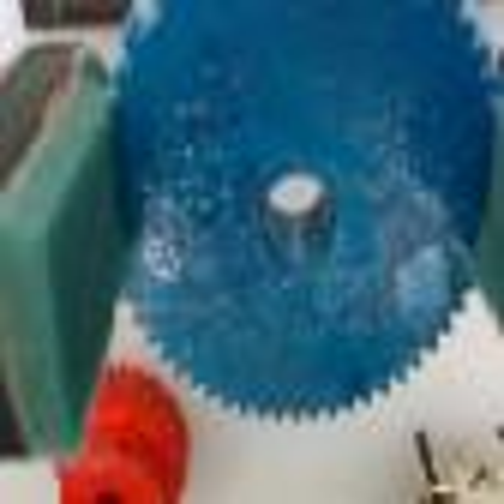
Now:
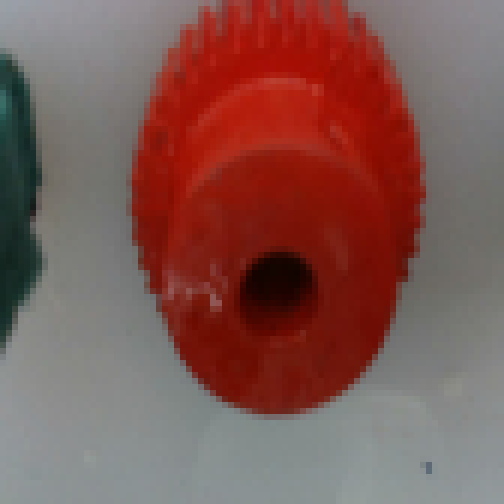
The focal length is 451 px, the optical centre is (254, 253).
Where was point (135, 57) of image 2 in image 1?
out of view
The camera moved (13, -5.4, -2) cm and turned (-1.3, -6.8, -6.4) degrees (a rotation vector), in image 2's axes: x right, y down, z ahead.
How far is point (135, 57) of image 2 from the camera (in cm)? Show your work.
Same point in image 1: out of view, so can't triangulate
Estimated depth ≈ 27.0 cm
